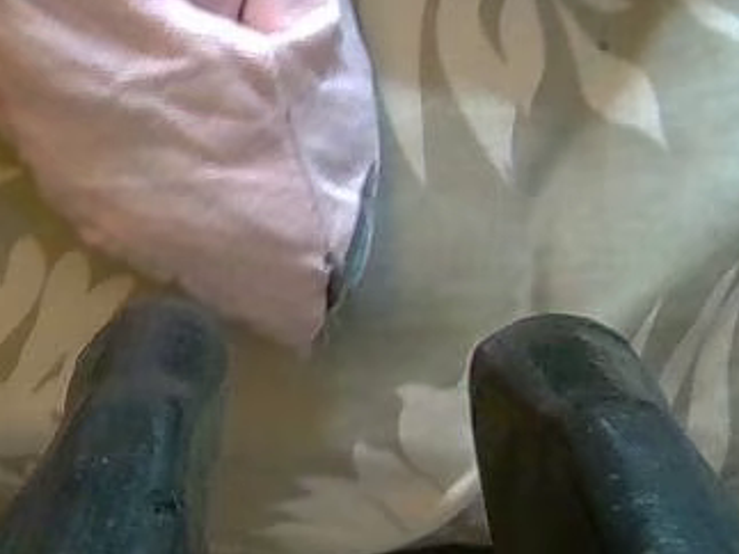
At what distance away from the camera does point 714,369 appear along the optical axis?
0.760 feet

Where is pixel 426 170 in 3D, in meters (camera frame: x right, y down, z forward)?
(0.013, -0.025, 0.226)

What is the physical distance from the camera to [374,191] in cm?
21.0

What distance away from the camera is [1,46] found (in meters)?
0.16

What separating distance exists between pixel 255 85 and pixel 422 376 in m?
0.09

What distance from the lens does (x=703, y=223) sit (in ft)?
0.75

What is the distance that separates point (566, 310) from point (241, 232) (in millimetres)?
90

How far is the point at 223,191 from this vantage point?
17.2 centimetres

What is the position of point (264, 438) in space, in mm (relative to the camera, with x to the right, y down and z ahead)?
(-27, 41, 232)

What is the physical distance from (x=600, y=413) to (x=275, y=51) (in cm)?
11.9

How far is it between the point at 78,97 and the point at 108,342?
0.08 meters

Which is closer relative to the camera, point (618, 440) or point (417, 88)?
point (618, 440)

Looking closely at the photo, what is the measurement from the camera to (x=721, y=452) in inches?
9.34

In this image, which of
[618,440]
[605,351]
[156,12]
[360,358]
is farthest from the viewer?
[360,358]

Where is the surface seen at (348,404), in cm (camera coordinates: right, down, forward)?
(-0.5, 3.2, 23.0)

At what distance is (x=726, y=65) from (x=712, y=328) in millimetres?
66

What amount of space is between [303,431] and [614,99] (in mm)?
115

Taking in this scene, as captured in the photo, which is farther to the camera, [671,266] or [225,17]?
[671,266]

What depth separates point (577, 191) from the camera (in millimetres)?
233

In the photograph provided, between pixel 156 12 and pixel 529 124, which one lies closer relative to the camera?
pixel 156 12

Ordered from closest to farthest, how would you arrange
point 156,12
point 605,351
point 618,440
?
1. point 618,440
2. point 605,351
3. point 156,12

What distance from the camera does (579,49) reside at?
0.801 feet

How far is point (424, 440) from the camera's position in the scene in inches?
9.17
